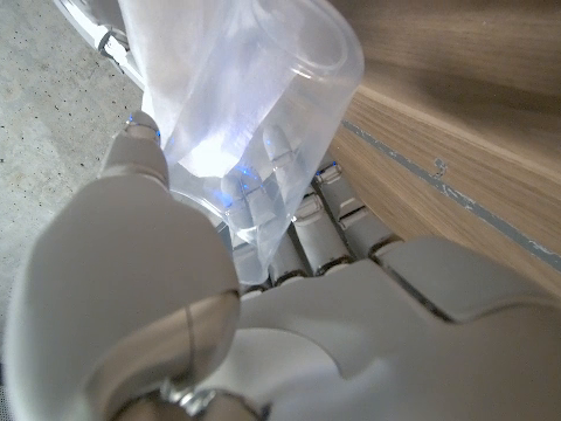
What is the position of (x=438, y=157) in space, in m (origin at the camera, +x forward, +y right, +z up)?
(0.260, 0.144, 0.045)

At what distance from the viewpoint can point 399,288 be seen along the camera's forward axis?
67mm

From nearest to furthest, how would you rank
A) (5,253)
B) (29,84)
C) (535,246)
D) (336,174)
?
(336,174), (535,246), (29,84), (5,253)

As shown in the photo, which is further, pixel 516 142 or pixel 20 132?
pixel 20 132

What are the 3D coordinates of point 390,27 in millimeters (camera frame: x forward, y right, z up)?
(212, 82, 128)

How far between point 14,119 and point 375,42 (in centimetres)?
86.2

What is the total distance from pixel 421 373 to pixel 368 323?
0.040 feet

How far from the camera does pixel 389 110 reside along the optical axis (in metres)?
0.29

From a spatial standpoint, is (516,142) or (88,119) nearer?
(516,142)

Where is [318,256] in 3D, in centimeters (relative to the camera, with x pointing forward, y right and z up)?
(11.1, 1.5, -1.8)

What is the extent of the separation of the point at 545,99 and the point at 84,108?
86.2 cm

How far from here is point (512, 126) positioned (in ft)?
0.57

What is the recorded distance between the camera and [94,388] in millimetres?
37

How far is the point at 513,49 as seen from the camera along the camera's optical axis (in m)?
0.15

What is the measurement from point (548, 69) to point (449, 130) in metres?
0.09

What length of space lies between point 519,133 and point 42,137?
37.04 inches

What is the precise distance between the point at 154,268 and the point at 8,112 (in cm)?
90.1

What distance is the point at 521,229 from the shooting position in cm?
22.1

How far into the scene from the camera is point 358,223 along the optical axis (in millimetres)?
117

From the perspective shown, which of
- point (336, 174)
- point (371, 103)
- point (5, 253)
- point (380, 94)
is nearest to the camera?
point (336, 174)

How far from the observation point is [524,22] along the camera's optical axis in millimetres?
135

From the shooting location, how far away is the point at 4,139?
0.62m

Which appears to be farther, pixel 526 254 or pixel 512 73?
pixel 526 254
